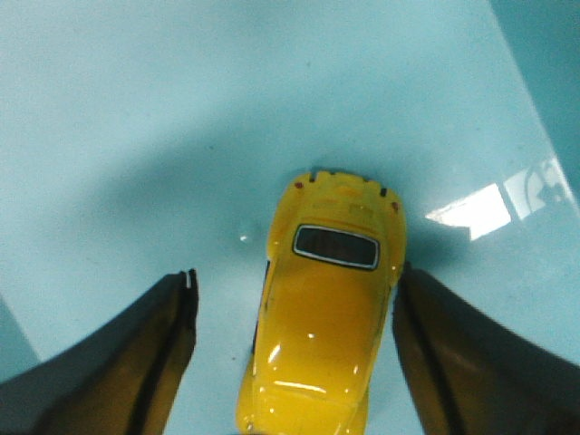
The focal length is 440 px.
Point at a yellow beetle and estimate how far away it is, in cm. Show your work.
Position in the image: (337, 239)
Endpoints: (262, 297), (385, 320)
Span in pixels = sqrt((385 - 262)**2 + (320 - 297)**2) = 125 px
Physical span ~ 3.7 cm
Depth = focal length * physical span / span in pixels = 440 * 3.7 / 125 = 13.0 cm
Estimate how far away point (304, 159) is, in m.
0.167
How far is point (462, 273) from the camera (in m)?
0.165
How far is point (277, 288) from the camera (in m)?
0.132
